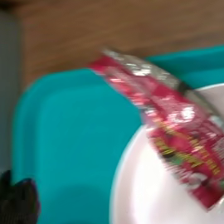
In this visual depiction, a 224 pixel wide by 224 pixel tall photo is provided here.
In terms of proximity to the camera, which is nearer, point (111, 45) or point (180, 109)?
point (180, 109)

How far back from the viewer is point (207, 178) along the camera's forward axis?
0.588 ft

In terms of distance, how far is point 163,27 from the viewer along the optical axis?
0.23 meters

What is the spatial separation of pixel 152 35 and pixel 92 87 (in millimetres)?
74

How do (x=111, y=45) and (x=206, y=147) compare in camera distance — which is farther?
(x=111, y=45)

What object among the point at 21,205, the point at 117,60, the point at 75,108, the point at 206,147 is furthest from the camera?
the point at 75,108

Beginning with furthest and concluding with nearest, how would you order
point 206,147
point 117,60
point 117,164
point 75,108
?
point 75,108 > point 117,164 > point 117,60 > point 206,147

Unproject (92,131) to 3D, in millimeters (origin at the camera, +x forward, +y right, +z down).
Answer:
(256, -16, 18)

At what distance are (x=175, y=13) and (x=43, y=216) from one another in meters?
0.23

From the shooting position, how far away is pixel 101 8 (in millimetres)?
261

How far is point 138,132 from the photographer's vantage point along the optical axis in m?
0.21

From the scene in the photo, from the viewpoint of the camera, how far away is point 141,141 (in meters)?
0.22

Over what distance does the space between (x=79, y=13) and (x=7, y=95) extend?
0.363 ft

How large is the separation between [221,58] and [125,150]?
0.366ft

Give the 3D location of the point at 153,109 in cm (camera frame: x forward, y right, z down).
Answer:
(18.8, 2.9, -0.2)

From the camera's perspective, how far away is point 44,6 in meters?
0.30

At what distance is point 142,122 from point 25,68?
0.502ft

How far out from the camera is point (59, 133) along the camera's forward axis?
10.84 inches

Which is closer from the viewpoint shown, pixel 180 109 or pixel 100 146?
pixel 180 109

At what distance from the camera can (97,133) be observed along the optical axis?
25.3 centimetres

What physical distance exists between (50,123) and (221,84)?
0.17 m

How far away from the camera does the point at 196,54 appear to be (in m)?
0.20

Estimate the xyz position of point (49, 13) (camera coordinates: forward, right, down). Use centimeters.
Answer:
(29.5, -6.5, -10.5)
